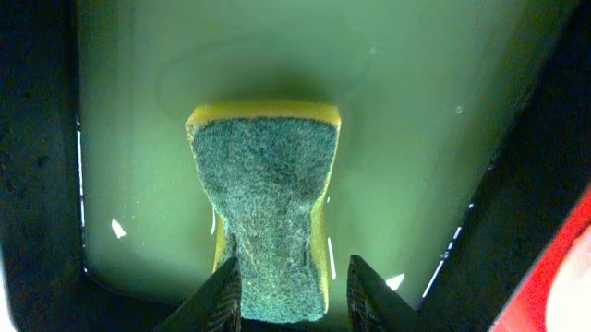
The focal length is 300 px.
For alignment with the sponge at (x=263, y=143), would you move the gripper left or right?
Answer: Left.
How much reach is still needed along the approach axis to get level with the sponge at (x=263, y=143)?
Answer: 2.7 centimeters.
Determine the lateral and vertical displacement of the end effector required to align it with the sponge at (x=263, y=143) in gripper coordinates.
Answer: Left: 1.0 centimeters; up: 3.3 centimeters.
